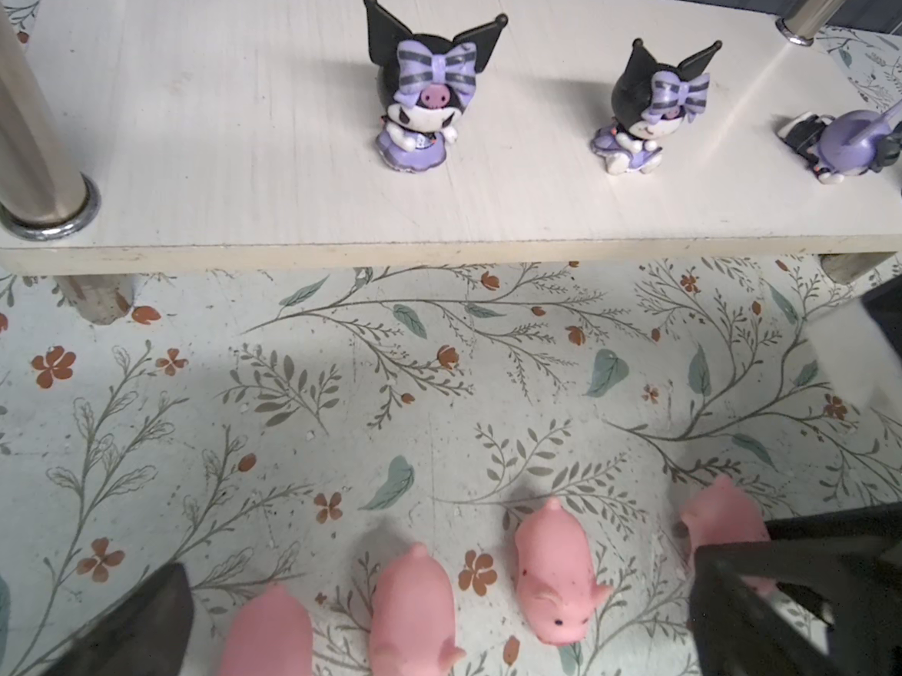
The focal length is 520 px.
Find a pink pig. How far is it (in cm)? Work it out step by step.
Location: (559, 594)
Endpoints: (517, 592), (592, 555)
Size in pixels = sqrt((592 - 517)^2 + (592 - 555)^2) = 84 px
True size: about 3.3 cm
Distance from the camera = focal length * true size / size in pixels = 520 * 3.3 / 84 = 20.4 cm
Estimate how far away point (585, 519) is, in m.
0.242
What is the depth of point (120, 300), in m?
0.229
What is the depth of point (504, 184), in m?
0.243
